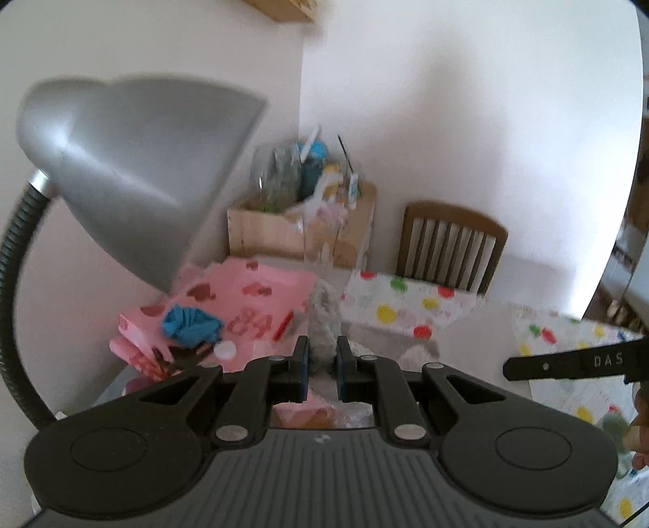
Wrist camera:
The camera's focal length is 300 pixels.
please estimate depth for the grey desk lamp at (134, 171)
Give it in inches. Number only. 4.3
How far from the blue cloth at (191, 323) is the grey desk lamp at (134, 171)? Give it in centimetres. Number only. 40.0
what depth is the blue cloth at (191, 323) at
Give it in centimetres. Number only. 46.2
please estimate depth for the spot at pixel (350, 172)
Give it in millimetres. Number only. 962
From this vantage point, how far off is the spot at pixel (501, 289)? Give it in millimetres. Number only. 1267
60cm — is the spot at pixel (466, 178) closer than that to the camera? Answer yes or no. No.
